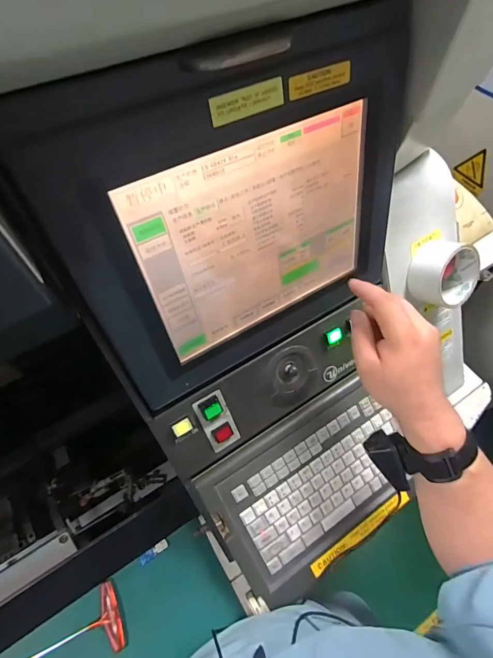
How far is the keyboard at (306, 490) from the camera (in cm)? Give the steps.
Edge pixels: (219, 541), (392, 424)
Real size ~ 29.5 cm
Apparent size = sqrt((392 - 219)**2 + (541 - 424)**2) = 209 px
Focal length ~ 350 px
Depth = focal length * real size / apparent size = 350 * 29.5 / 209 = 49.4 cm
